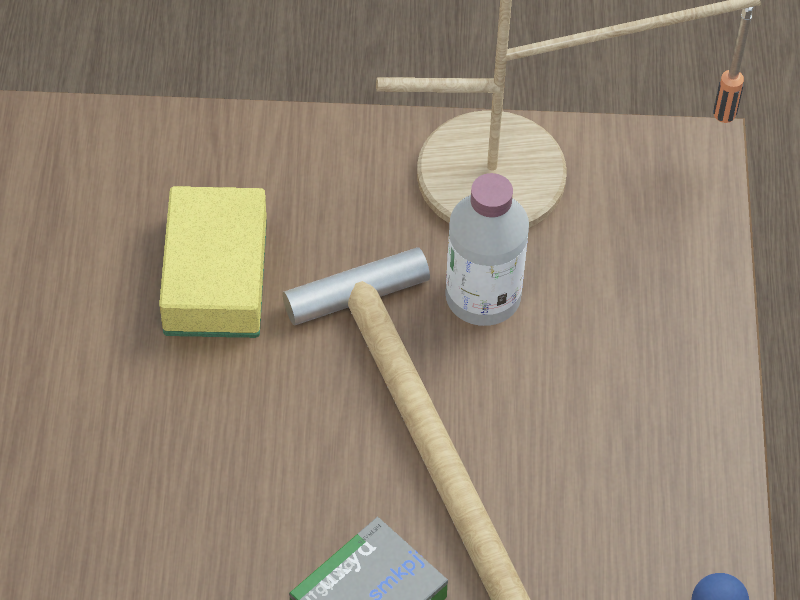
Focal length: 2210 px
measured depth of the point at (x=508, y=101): 296 centimeters
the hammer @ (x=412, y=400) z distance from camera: 161 centimeters
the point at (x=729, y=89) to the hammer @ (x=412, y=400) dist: 34 centimeters
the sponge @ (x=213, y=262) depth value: 165 centimeters
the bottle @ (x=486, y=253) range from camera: 160 centimeters
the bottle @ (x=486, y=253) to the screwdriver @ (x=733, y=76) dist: 25 centimeters
